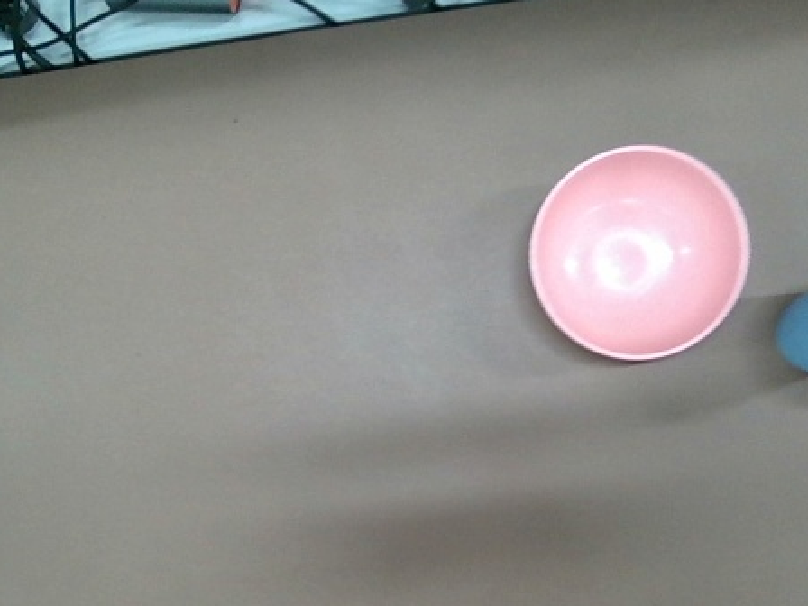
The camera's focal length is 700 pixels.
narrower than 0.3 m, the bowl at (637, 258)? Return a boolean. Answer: true
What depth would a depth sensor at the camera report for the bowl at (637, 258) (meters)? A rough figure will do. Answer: 0.48 m
